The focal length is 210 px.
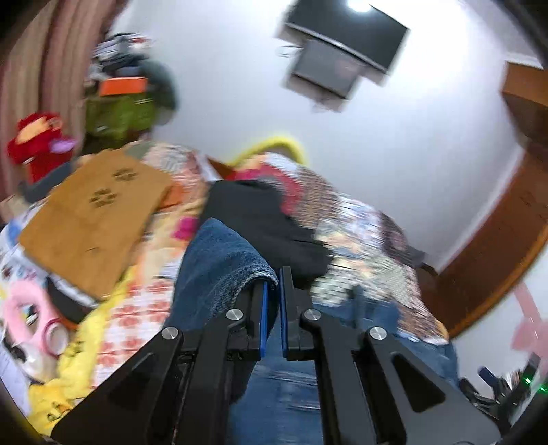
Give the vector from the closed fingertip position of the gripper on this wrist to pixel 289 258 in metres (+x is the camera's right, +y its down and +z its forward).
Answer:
(0.024, 0.025, 0.195)

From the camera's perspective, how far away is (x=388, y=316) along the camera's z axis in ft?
1.308

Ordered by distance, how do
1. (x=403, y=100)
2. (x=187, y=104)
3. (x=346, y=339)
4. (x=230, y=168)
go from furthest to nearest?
1. (x=187, y=104)
2. (x=403, y=100)
3. (x=230, y=168)
4. (x=346, y=339)

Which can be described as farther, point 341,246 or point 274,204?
point 341,246

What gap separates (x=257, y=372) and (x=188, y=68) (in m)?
1.616

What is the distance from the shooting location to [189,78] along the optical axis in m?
1.119

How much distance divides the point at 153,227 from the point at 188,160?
0.408 metres

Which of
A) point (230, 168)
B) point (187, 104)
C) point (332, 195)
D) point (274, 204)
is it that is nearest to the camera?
point (274, 204)

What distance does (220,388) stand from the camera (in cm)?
4.2

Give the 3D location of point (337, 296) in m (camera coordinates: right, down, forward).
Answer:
(0.133, 0.158, 0.407)

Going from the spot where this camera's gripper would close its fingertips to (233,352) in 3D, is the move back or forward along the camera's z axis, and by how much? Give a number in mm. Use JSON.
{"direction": "back", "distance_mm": 69}

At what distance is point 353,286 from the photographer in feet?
1.284

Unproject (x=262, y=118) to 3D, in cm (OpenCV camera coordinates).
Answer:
(-8.0, -67.7, 127.0)

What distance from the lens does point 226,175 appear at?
0.856m

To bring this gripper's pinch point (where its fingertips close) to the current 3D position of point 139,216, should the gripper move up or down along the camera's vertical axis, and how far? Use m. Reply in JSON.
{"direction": "up", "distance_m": 0.046}

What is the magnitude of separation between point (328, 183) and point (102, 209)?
766mm

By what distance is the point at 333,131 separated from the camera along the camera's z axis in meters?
1.260

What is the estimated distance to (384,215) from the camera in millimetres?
805

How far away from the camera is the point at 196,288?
0.377ft

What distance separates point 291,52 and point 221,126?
699 millimetres

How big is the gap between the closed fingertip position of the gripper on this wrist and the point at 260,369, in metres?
0.203

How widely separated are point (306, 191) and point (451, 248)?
2.117m

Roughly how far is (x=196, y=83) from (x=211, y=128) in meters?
0.355

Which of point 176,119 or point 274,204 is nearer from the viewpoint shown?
point 274,204

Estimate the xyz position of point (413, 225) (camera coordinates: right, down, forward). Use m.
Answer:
(1.249, 0.045, 1.585)

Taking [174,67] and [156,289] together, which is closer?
[156,289]

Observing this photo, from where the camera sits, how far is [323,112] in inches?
47.07
